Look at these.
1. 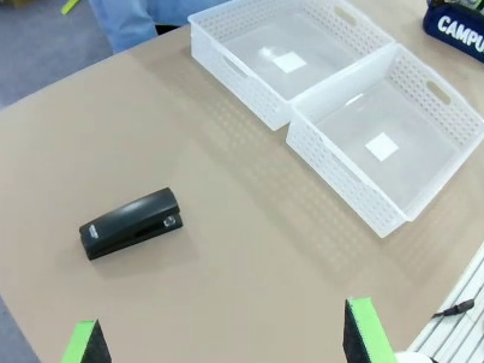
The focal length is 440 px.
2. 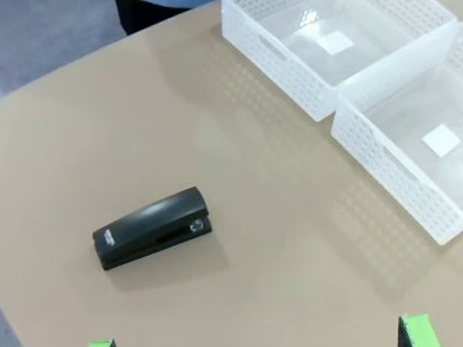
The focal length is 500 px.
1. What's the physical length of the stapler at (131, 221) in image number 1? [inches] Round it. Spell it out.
Four inches
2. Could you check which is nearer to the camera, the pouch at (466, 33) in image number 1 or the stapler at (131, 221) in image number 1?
The stapler
